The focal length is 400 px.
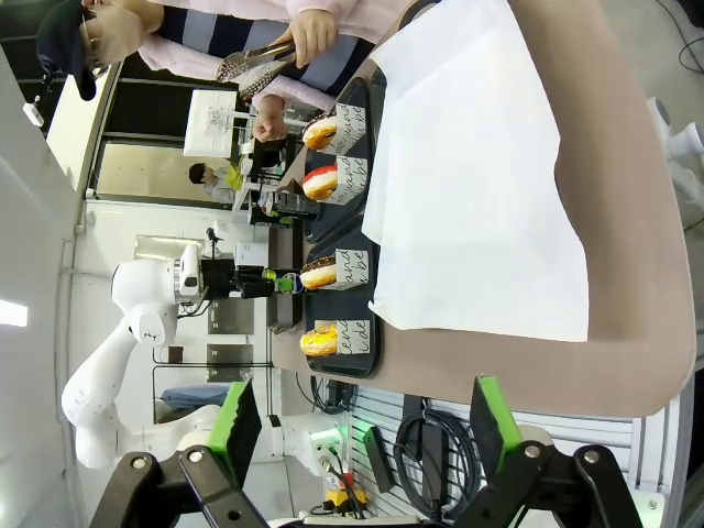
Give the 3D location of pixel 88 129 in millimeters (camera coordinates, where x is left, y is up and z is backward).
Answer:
(2668, 1420, -3159)

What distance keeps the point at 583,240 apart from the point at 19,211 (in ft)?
11.418

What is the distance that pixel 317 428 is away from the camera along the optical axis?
3.364ft

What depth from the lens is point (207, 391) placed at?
377.1 cm

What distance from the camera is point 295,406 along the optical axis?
11.608ft

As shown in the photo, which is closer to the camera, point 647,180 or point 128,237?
point 647,180

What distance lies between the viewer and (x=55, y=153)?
9.909 ft

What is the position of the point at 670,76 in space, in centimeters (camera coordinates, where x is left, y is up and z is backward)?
(-71.1, 44.5, -62.4)

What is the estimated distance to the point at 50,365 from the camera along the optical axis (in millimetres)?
2771

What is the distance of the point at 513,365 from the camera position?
341 mm

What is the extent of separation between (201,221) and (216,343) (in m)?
1.274

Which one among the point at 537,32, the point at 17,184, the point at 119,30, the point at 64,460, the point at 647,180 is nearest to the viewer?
the point at 647,180

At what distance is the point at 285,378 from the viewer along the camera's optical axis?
383.5 cm

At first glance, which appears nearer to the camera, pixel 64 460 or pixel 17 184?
pixel 17 184

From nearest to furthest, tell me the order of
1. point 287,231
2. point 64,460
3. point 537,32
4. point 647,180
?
point 647,180, point 537,32, point 287,231, point 64,460

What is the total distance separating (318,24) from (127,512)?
705mm

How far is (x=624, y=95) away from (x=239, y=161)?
10.036ft

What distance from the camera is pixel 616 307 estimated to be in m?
0.248

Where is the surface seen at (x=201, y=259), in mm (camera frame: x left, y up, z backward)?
(284, 24, -692)

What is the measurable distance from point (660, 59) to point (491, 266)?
81.7cm

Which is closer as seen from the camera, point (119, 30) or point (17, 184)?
point (119, 30)

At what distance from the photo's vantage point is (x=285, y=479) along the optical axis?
11.137 ft

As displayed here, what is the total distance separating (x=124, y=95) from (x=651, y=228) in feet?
15.779
